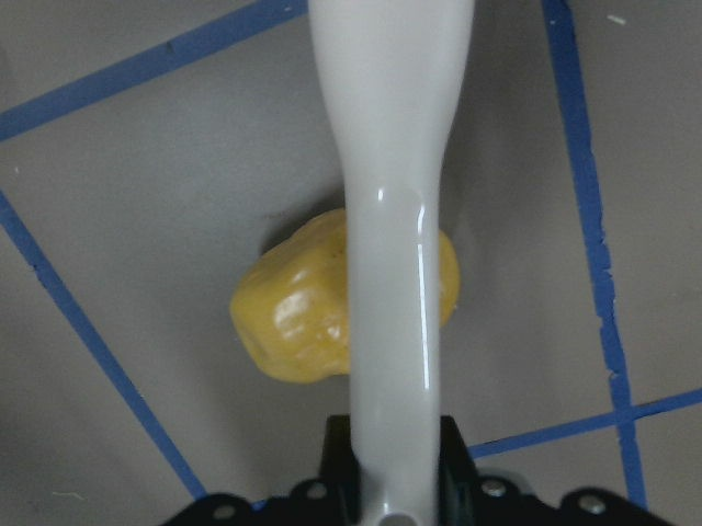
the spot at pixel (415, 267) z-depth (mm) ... 122
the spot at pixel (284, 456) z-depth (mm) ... 282
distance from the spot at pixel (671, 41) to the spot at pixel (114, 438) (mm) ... 318
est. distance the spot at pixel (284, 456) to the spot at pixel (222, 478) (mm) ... 41
